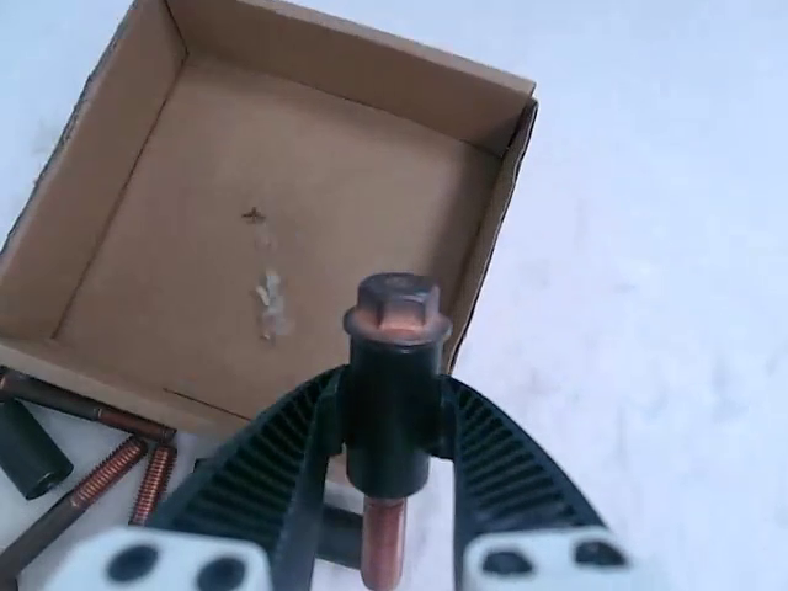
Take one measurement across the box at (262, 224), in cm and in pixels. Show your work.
Physical span ≈ 16.1 cm
Edge pixels: (53, 155), (476, 295)
Span in pixels = sqrt((476 - 53)^2 + (295 - 155)^2) = 446 px
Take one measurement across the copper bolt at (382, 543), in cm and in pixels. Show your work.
Physical span ≈ 1.0 cm
Edge pixels: (362, 543), (403, 545)
Span in pixels = sqrt((403 - 362)^2 + (545 - 543)^2) = 41 px
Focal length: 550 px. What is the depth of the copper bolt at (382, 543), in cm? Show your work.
Distance from the camera = focal length * physical span / span in pixels = 550 * 1.0 / 41 = 13.4 cm
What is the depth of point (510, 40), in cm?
24.9
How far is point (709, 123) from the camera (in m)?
0.243
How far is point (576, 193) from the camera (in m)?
0.235
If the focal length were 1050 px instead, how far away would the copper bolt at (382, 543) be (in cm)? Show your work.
Distance from the camera = focal length * physical span / span in pixels = 1050 * 1.0 / 41 = 25.6 cm
